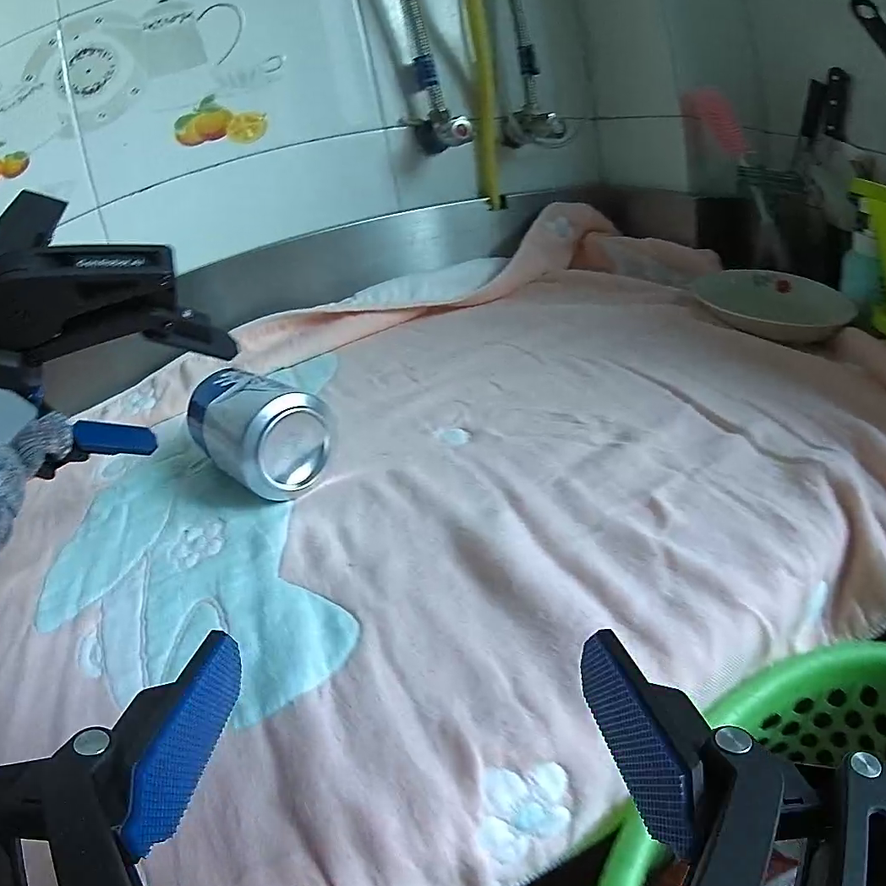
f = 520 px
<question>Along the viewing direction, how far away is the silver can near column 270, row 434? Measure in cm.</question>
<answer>~27.1 centimetres</answer>
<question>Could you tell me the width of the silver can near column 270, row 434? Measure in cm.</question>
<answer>~6.0 centimetres</answer>
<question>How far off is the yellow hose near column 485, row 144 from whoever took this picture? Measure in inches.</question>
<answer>~20.5 inches</answer>
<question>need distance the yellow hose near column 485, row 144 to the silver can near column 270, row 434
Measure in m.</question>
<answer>~0.499 metres</answer>
